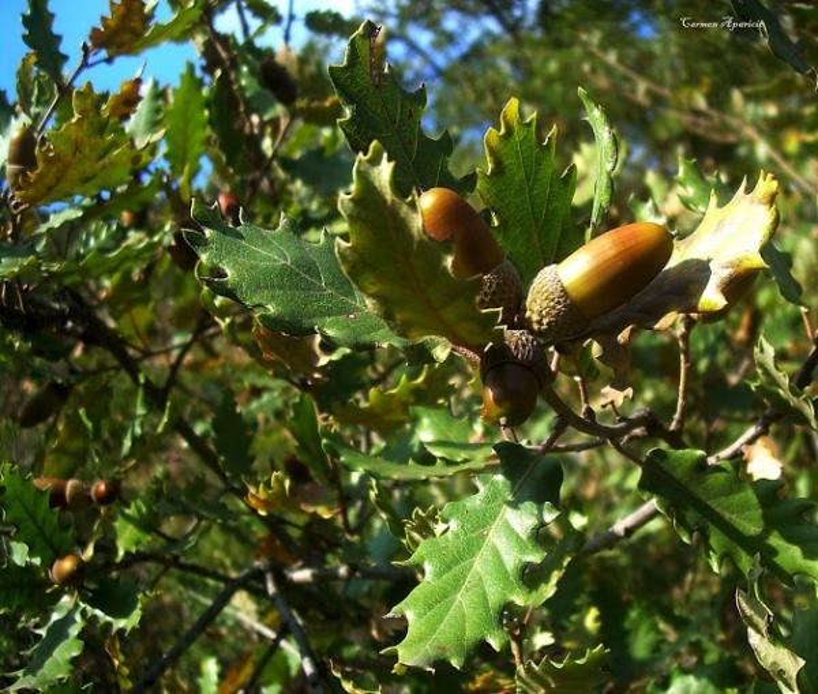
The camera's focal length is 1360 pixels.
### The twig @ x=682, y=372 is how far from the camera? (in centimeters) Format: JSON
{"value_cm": 28.7}

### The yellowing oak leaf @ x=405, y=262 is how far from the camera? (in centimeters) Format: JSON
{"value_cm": 21.2}

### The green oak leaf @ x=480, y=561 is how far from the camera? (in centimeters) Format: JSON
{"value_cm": 24.5}

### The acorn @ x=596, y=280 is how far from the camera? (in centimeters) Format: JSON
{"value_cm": 22.7}

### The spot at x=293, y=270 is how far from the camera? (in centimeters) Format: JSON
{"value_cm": 24.6}

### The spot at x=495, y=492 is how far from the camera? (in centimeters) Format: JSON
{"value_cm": 25.6}

